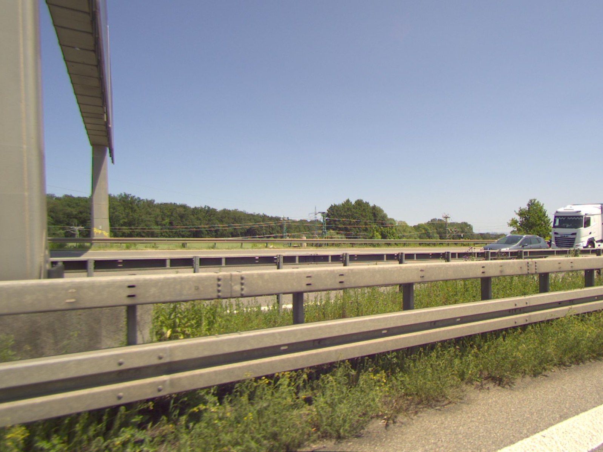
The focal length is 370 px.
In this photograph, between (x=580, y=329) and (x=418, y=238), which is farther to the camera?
(x=418, y=238)

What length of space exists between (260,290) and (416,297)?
11.5 feet

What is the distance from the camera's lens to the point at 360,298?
18.5ft

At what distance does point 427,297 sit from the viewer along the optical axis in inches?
214

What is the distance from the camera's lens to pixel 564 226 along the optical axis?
30116 mm

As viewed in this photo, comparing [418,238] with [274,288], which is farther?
[418,238]

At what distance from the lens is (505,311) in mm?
4128

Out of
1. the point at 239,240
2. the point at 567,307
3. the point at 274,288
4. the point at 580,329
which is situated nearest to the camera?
the point at 274,288

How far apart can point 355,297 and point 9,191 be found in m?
4.29

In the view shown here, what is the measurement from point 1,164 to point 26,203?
1.16 feet

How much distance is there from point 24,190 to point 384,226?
125ft

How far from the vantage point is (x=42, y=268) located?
336 cm

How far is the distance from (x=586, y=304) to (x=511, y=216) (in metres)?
57.4

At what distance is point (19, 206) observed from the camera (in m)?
3.36

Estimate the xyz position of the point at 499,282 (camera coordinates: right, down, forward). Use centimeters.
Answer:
(336, 92, 610)

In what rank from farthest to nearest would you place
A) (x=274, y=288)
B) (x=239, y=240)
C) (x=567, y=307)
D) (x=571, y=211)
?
(x=571, y=211), (x=239, y=240), (x=567, y=307), (x=274, y=288)

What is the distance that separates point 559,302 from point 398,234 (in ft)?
121

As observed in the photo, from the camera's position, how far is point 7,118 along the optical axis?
332 cm

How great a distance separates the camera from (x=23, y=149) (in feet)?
11.2

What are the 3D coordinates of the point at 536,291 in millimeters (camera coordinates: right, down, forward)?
(3254, 868, 4945)

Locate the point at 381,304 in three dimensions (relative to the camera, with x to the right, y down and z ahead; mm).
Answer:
(1144, 1077, 5240)

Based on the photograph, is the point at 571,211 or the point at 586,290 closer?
the point at 586,290

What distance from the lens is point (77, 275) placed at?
98.7 inches
